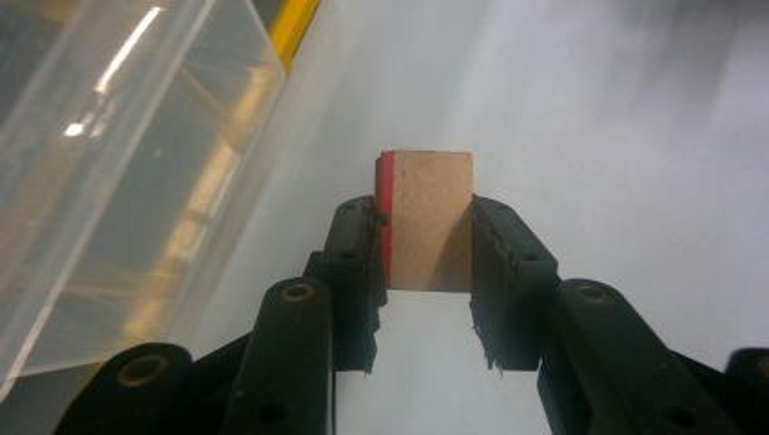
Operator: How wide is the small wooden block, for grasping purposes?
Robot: Around 1.8 cm across.
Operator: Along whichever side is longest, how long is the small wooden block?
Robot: Probably 3.0 cm.
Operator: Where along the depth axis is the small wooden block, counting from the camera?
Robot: I'd estimate 8.6 cm.
